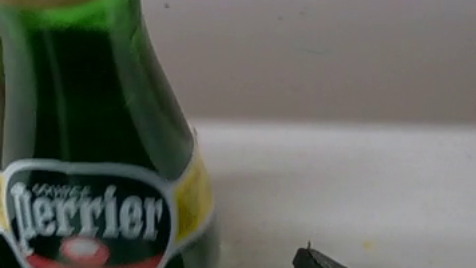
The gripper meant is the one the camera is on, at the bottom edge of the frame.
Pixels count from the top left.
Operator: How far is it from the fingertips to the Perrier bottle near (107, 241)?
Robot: roughly 3.3 centimetres
